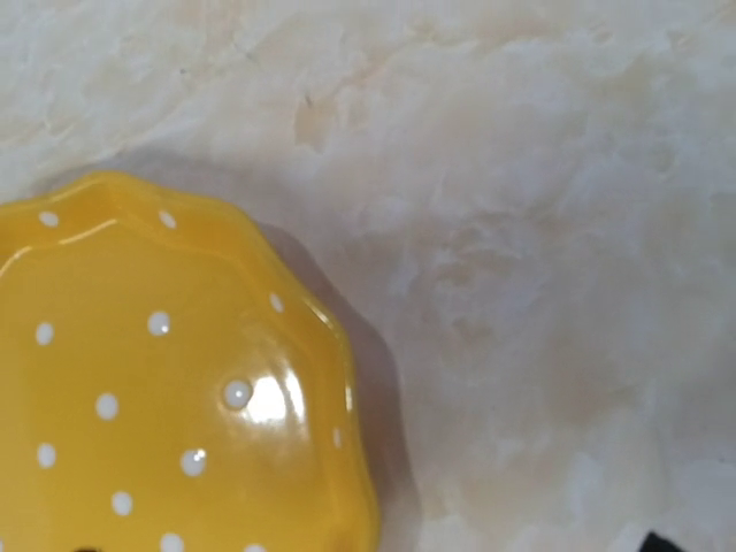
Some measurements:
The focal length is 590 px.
Query: Work out how far the surface at (113, 342) is from the camera's viewpoint.
Options: 7.3 in | 3.4 in
Result: 7.3 in
Query: Looking at this photo, is the surface at (491, 345) farther from the camera than the surface at (234, 29)?
Options: Yes | No
Result: No
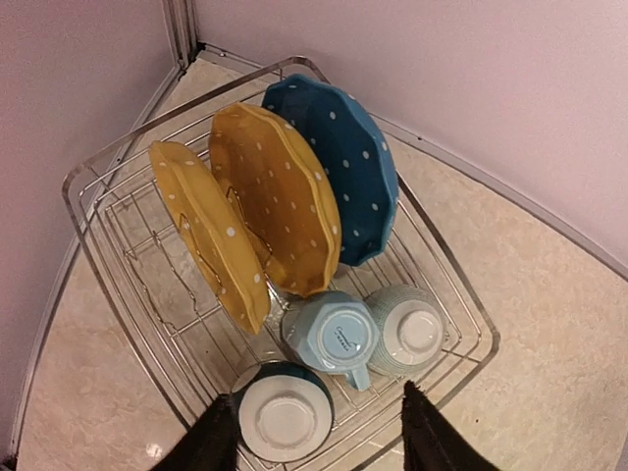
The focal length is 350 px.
Query: Work out how far the surface at (480, 354) is from the camera's viewpoint.
Options: 42.9 in | 11.0 in | 17.3 in | 27.2 in
Result: 17.3 in
Query: Looking at this photo, is the surface at (136, 202) farther from the camera than the surface at (75, 54)?
Options: No | Yes
Result: Yes
